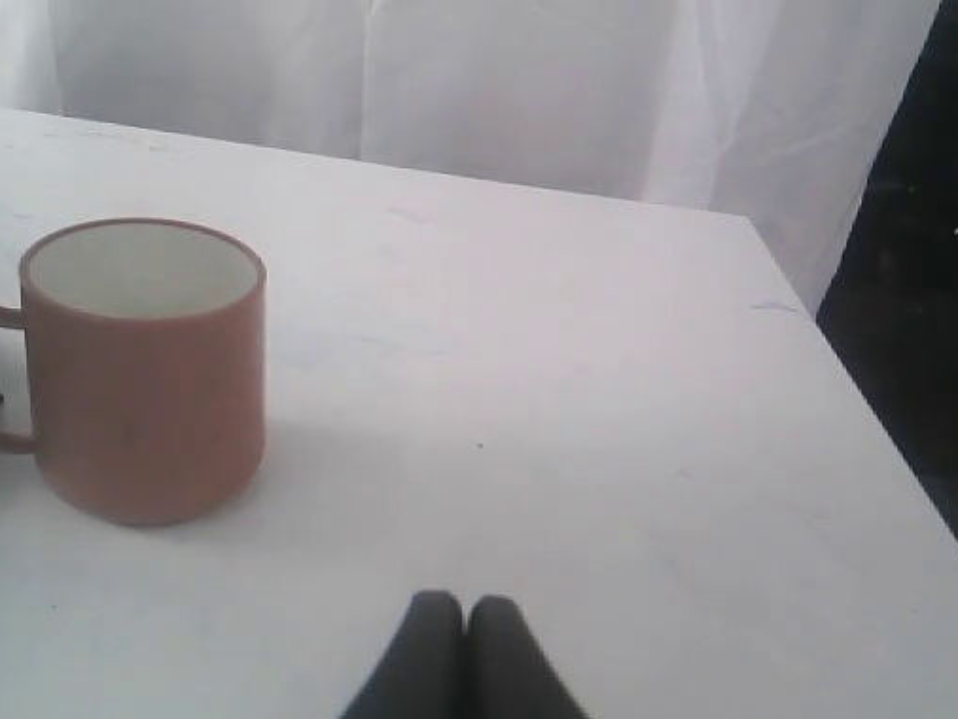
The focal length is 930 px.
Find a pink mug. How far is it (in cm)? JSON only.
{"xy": [148, 369], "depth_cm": 31.4}
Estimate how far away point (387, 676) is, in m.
0.093
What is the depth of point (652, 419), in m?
0.481
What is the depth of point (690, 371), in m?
0.528
